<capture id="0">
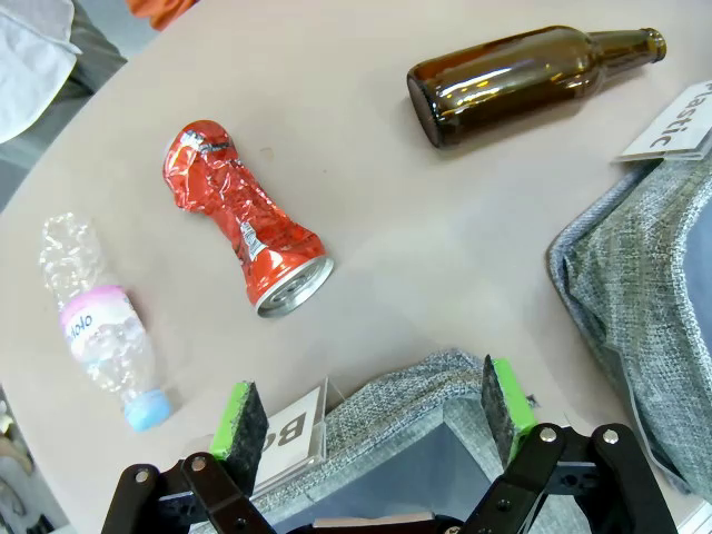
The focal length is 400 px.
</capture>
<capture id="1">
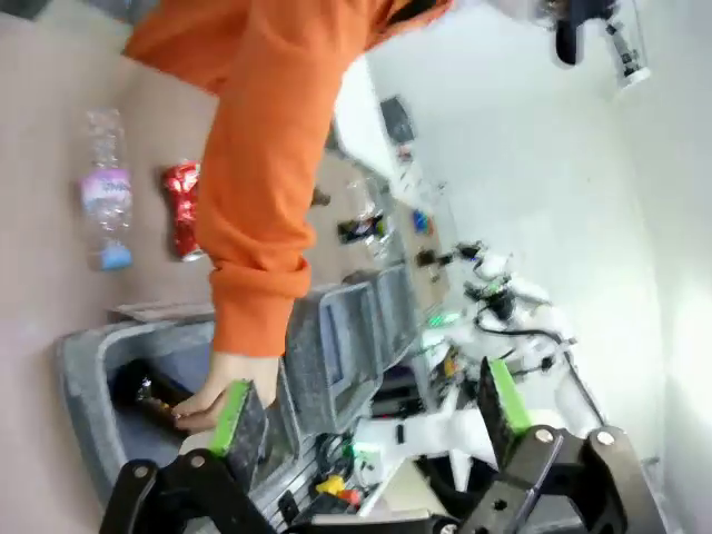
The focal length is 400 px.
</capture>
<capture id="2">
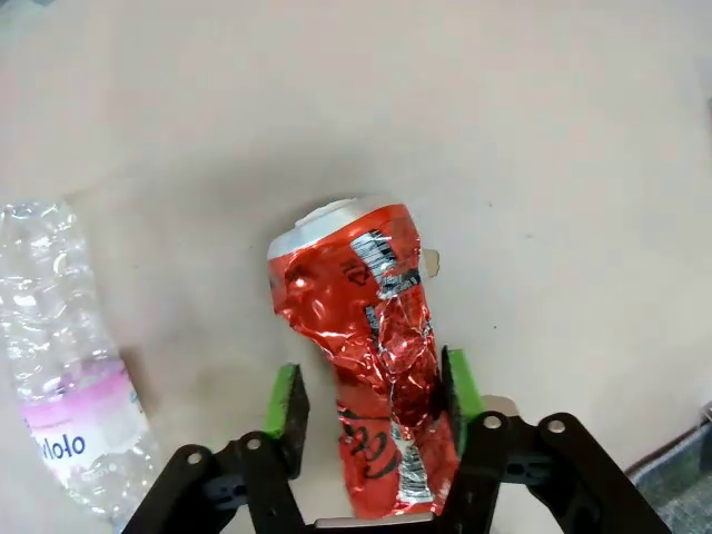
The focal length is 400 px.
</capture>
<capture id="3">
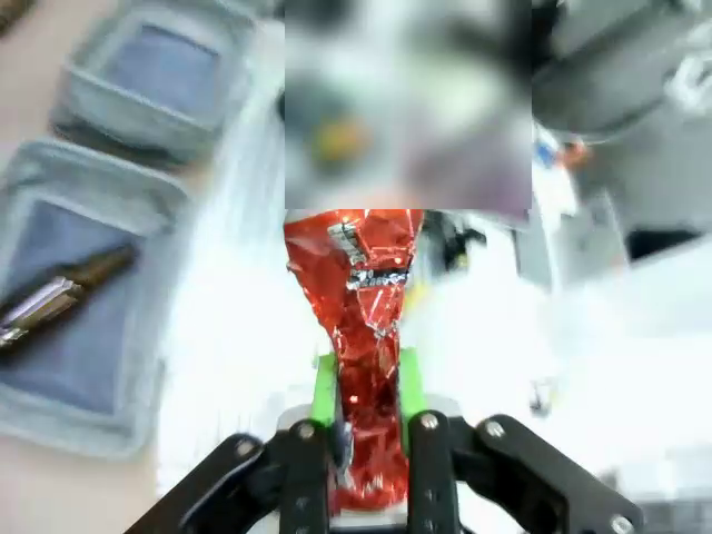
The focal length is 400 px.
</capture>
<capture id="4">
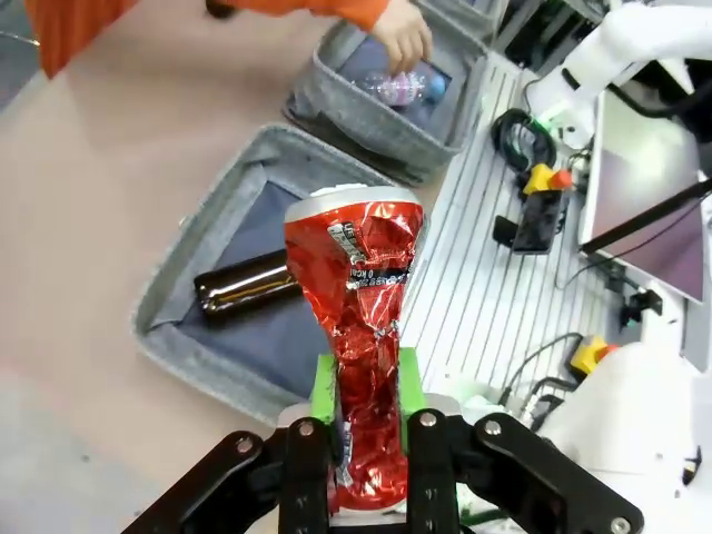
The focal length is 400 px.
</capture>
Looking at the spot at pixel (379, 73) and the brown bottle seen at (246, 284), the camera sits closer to the brown bottle seen at (246, 284).
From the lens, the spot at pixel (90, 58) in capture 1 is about 369 millimetres away.
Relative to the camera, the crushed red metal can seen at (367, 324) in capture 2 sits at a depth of 130 millimetres.
